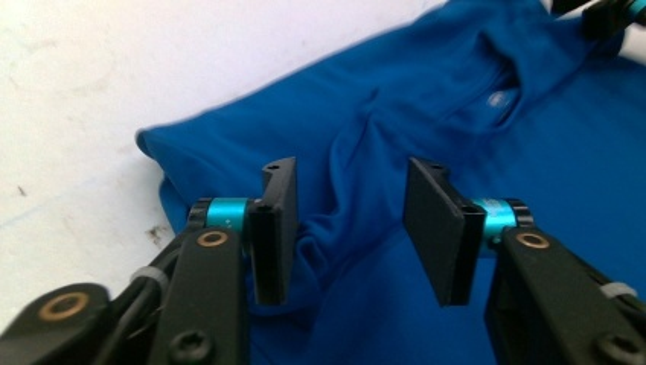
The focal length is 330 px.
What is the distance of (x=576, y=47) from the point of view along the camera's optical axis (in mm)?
239

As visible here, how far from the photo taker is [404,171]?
15.8cm

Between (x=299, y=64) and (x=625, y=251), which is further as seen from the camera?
(x=299, y=64)

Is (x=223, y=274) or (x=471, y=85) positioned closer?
(x=223, y=274)

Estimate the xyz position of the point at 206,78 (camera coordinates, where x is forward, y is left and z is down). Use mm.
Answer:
(187, 65, -59)

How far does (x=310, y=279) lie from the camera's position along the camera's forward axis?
0.098 meters

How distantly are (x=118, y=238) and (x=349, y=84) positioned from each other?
13.9 centimetres

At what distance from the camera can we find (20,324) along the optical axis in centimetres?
5.0

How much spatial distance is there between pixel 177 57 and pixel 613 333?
21.9 cm

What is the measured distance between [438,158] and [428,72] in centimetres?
6.8

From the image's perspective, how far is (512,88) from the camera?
0.675ft

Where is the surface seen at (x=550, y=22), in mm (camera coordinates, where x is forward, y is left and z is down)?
(243, -170, -119)

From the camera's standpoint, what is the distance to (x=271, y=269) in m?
0.080

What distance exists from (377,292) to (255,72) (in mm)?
148

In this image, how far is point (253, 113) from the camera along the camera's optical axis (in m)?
0.167

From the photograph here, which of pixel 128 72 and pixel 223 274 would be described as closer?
pixel 223 274

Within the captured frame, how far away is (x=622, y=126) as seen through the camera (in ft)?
0.665
